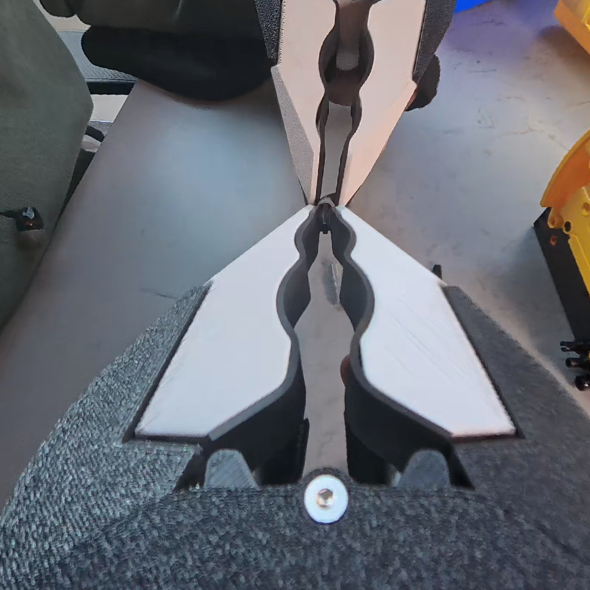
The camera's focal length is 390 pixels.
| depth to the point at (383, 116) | 6.1 inches. |
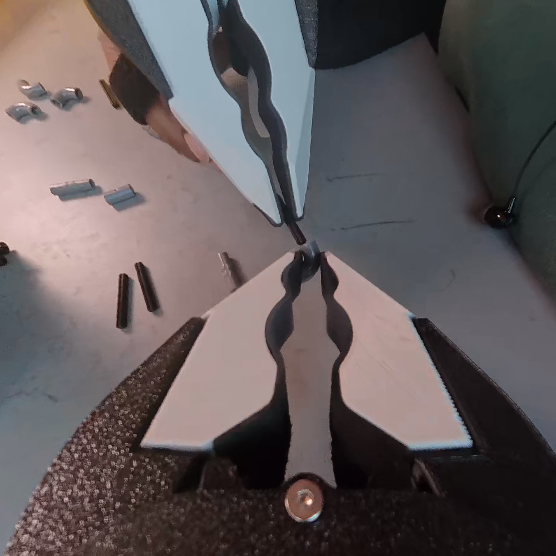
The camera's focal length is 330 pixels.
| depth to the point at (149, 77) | 5.2 inches. |
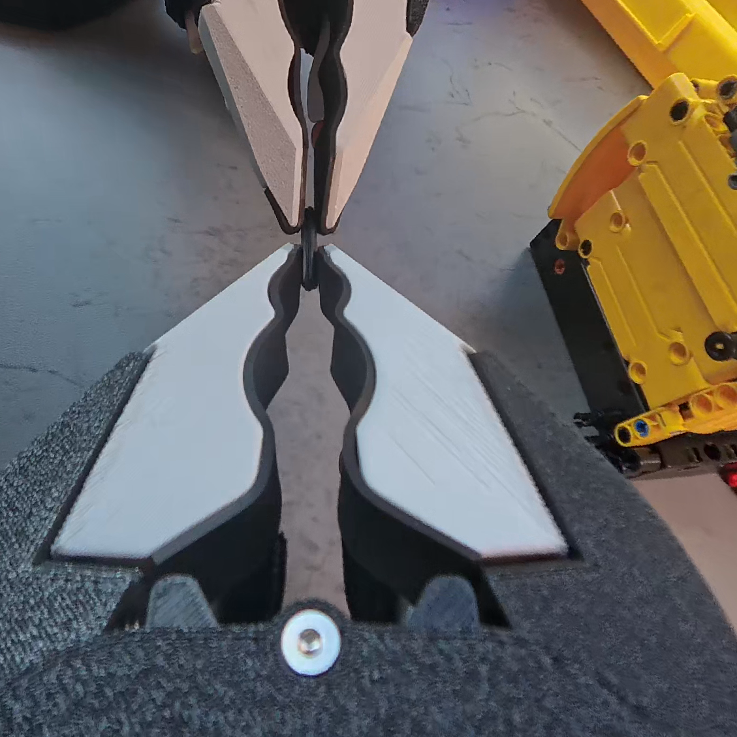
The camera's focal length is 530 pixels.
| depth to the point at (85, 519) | 2.6 inches. |
